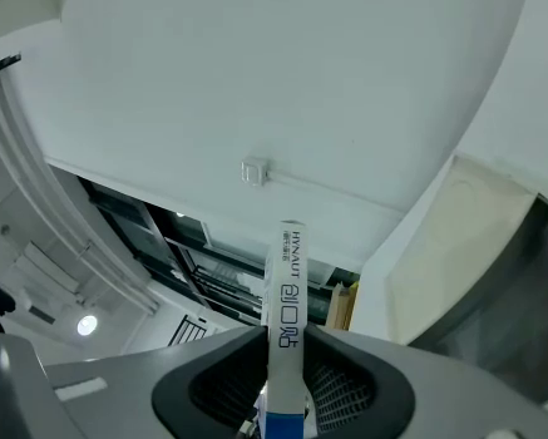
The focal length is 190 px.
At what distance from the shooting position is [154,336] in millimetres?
3690

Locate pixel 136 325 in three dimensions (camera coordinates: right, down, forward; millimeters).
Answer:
(-3468, 2528, 3801)

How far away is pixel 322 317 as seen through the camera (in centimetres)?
204.2

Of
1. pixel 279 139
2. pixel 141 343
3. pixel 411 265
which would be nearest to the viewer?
pixel 411 265

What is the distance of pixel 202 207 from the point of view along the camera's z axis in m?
0.914

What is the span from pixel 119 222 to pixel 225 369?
3.905m

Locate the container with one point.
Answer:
[534,280]

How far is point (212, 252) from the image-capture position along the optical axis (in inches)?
75.24

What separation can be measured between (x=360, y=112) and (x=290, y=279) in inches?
18.44

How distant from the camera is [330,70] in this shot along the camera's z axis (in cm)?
37.2

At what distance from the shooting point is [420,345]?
16.7cm

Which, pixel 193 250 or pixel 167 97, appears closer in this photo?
pixel 167 97

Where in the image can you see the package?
(286, 295)

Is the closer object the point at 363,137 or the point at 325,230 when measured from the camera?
the point at 363,137

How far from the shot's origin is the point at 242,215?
0.843 m

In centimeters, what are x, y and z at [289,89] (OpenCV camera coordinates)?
(3.3, -33.3, 44.0)

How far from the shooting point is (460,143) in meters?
0.319

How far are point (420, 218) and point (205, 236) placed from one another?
1887 mm

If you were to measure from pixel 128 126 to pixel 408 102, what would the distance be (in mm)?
1067
